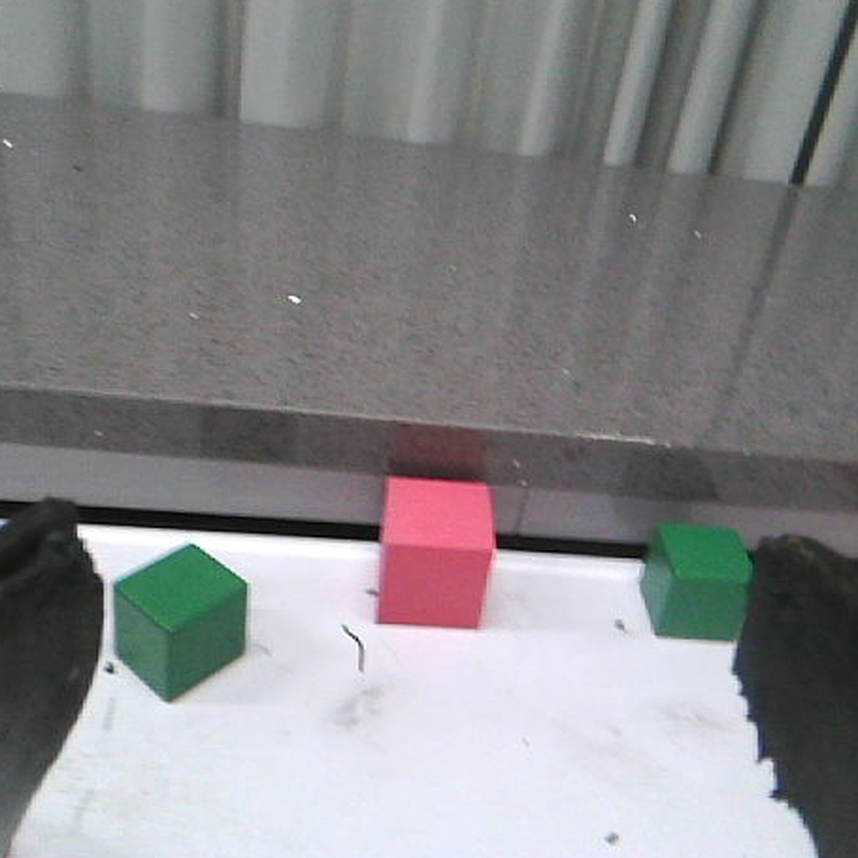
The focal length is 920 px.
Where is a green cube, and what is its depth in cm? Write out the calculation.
Location: (183, 606)
Endpoints: (119, 656), (242, 579)
Size in pixels = sqrt((242 - 119)^2 + (656 - 579)^2) = 145 px
Real size: about 7.3 cm
Depth = focal length * real size / size in pixels = 920 * 7.3 / 145 = 46.3 cm
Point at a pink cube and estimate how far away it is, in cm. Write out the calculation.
Location: (438, 530)
Endpoints: (433, 626), (441, 481)
Size in pixels = sqrt((441 - 433)^2 + (626 - 481)^2) = 145 px
Real size: about 8.0 cm
Depth = focal length * real size / size in pixels = 920 * 8.0 / 145 = 50.8 cm
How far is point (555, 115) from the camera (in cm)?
108.9
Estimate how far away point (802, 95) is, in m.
1.087
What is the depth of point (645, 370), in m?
0.623
